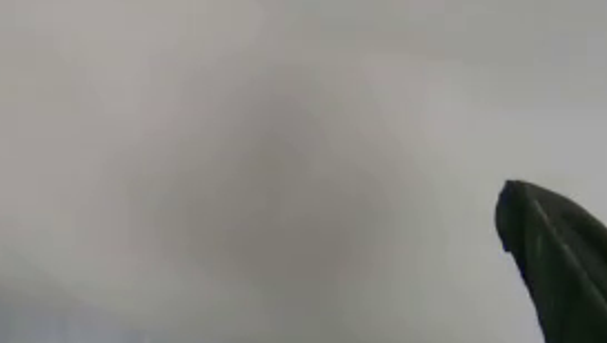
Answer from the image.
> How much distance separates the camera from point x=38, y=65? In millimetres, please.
Maybe 300 millimetres.
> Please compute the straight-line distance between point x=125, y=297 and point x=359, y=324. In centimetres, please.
Just about 20 centimetres.
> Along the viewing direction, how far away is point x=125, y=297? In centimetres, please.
That's 59 centimetres.
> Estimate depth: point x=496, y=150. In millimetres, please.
It's roughly 294 millimetres from the lens.
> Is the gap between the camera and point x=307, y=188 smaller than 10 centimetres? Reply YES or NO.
NO
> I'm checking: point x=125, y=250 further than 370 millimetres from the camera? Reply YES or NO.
YES
